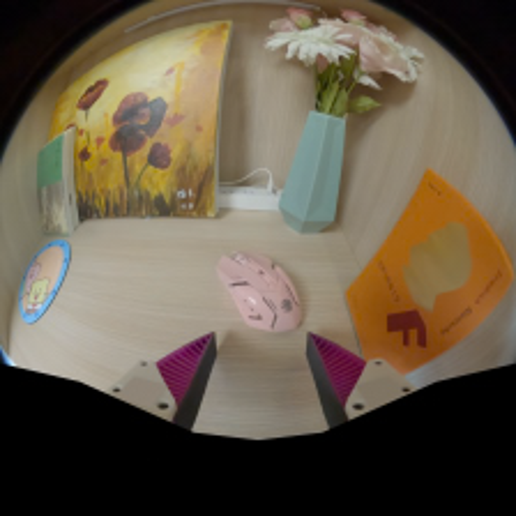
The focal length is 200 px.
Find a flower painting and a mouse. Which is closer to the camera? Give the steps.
Flower painting: pixel (143, 127), depth ≈ 23.5 cm
Mouse: pixel (261, 291), depth ≈ 20.3 cm
Comparison: 20.3 < 23.5
Closer: mouse
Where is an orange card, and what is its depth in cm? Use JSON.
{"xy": [427, 272], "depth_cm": 12.1}
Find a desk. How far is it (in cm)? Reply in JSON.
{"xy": [139, 300], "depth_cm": 21.5}
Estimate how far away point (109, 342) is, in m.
0.167
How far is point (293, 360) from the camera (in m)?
0.187
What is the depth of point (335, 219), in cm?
37.6
